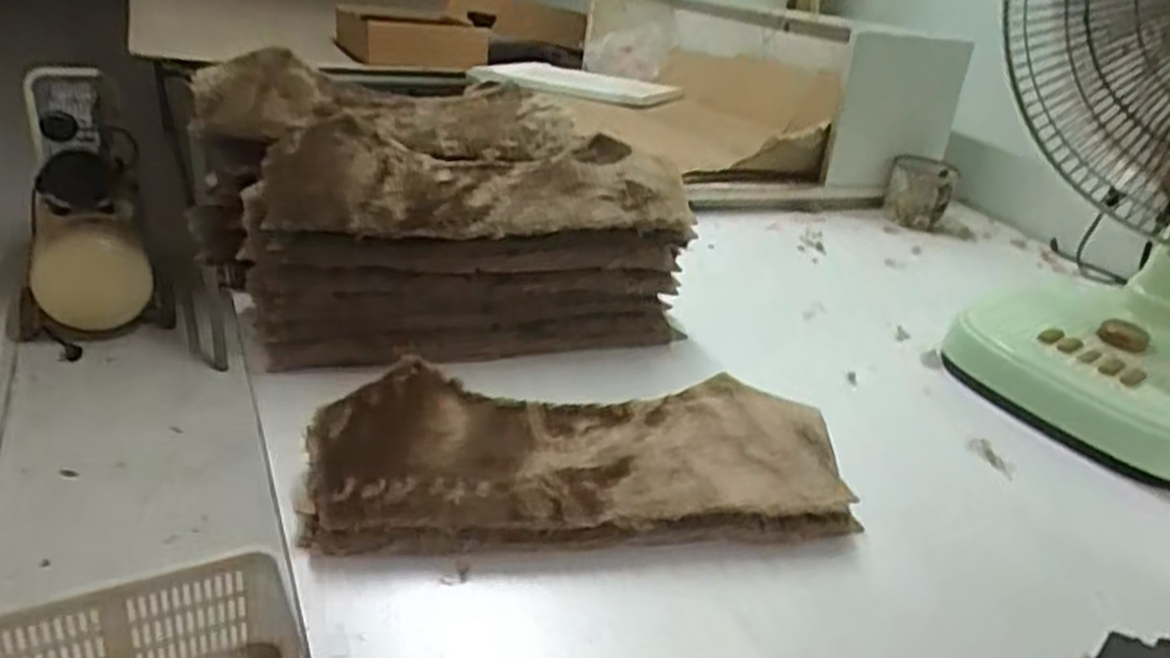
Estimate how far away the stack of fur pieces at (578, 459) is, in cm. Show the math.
Opposite edges: (308, 455), (835, 455)
True size ≈ 35.2 cm
Apparent size = 835 - 308 = 527 px
Focal length ≈ 830 px
Depth = focal length * true size / apparent size = 830 * 35.2 / 527 = 55.4 cm
